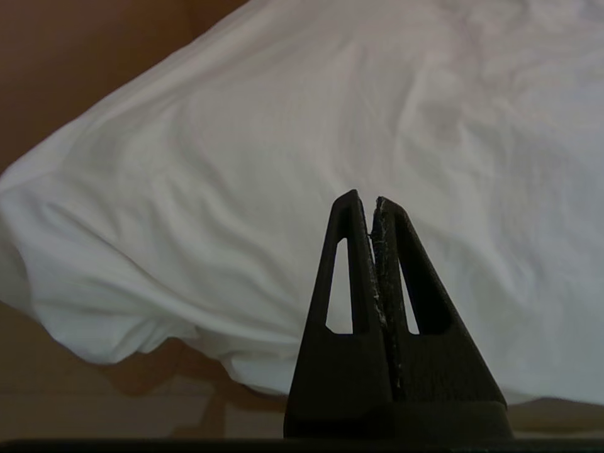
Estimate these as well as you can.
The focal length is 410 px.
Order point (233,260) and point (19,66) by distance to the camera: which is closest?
point (233,260)
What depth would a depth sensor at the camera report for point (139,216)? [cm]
37.5 centimetres
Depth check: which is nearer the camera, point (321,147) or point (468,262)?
point (468,262)
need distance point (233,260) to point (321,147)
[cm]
13.5 centimetres
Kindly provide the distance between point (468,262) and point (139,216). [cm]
29.1 centimetres
